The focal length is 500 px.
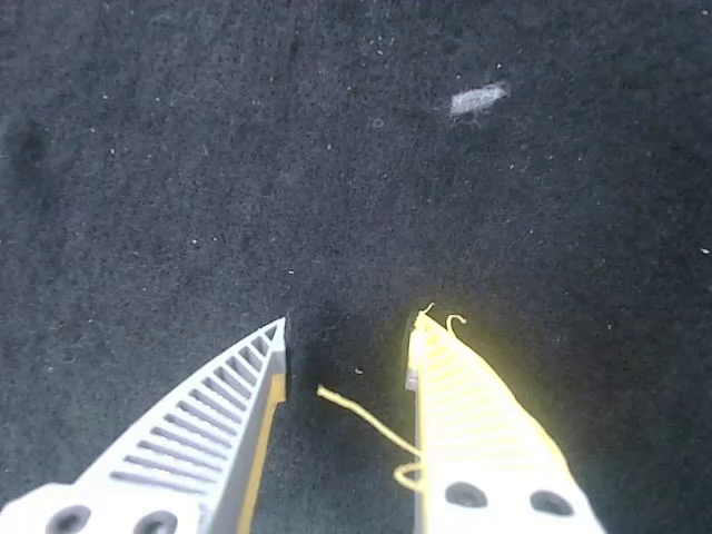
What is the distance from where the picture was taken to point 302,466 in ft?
0.440

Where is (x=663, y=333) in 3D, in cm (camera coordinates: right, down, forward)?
(8.0, 1.8, 12.7)

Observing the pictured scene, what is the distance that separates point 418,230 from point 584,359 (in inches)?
2.08

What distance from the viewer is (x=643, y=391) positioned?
4.99 inches

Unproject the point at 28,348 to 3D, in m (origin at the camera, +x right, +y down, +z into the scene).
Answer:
(-0.088, 0.025, 0.143)

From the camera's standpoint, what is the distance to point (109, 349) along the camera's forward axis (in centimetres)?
14.1

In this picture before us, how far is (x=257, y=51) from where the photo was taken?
0.140m

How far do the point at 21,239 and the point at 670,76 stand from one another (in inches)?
7.11

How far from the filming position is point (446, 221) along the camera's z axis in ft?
0.438

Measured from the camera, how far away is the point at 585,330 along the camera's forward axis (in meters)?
0.129

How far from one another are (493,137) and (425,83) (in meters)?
0.023

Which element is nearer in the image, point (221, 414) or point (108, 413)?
point (221, 414)

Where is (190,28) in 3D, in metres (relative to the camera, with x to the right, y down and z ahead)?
(-0.043, -0.065, 0.143)

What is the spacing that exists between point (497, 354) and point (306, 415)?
5.3 centimetres

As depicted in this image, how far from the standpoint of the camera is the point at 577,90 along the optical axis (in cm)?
13.2

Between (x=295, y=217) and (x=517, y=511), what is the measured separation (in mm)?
90

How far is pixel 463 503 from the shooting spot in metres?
0.073

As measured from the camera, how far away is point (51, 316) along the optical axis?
0.143 meters

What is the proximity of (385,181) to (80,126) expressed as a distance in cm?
8.8

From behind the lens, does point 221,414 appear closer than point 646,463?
Yes
